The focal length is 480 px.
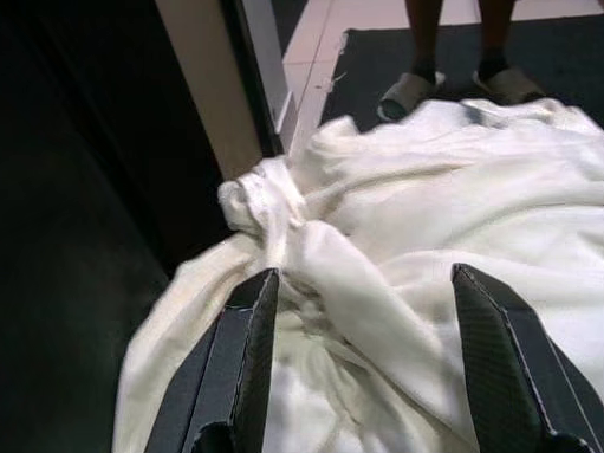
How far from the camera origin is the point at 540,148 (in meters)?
0.191

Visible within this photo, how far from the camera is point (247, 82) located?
996mm

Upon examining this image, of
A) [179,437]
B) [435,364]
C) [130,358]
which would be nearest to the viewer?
[179,437]

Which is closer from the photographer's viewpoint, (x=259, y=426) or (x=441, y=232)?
(x=259, y=426)

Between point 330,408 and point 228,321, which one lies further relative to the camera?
point 330,408

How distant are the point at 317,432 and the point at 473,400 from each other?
0.052 m

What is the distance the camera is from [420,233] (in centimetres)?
15.8

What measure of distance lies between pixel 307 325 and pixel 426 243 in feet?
0.152

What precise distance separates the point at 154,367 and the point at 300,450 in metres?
0.062

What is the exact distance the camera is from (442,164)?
0.183 meters

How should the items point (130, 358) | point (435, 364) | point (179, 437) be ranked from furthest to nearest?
point (130, 358)
point (435, 364)
point (179, 437)

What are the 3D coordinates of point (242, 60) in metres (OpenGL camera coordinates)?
(-0.119, 0.334, -0.969)

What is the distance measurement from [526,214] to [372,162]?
6.2cm

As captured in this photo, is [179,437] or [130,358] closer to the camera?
[179,437]

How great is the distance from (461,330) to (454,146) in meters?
0.114

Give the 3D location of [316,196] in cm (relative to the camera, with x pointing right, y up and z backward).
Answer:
(0.6, 1.2, -19.5)

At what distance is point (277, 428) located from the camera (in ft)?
0.448

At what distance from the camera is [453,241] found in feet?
0.508

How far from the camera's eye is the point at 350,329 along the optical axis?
136 millimetres

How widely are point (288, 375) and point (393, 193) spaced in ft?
0.255

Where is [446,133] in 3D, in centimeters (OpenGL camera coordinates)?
(6.6, 4.3, -22.1)

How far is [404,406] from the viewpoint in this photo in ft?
0.408

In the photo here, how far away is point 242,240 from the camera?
0.648 ft
